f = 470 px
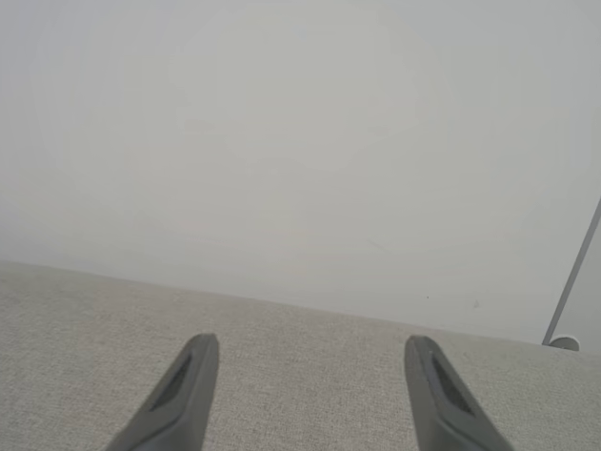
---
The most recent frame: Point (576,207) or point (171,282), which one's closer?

point (576,207)

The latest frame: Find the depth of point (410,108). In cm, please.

54.8

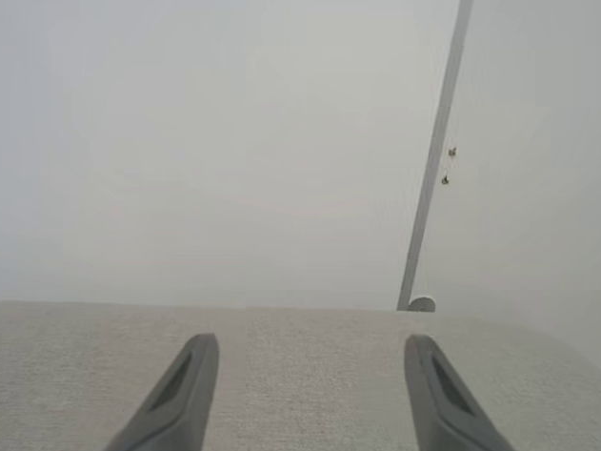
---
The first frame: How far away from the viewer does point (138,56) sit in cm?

57.7

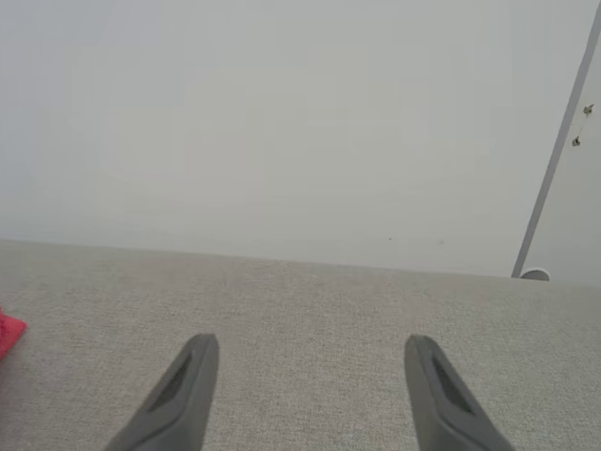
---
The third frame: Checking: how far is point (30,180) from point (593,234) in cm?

72.9

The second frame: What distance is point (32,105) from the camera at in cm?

51.7

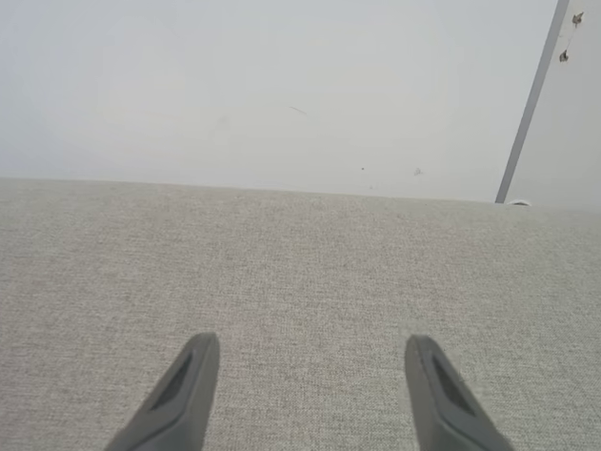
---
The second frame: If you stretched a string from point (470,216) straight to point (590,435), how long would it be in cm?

39.4

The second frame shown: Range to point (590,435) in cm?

29.9

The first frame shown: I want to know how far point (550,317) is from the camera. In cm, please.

59.2

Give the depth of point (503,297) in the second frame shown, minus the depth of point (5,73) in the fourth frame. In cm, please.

19.3

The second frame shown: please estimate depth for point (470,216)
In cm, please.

66.0

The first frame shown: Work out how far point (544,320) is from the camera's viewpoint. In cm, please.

59.9

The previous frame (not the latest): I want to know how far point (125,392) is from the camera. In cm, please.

24.5

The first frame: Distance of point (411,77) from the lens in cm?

53.9

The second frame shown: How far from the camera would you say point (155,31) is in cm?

50.4

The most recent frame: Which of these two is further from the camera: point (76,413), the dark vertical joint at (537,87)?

dark vertical joint at (537,87)

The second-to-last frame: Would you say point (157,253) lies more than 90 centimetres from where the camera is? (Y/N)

N

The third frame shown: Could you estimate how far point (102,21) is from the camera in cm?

52.0

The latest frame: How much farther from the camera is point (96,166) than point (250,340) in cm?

35.1

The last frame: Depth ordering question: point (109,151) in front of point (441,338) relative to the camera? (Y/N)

N

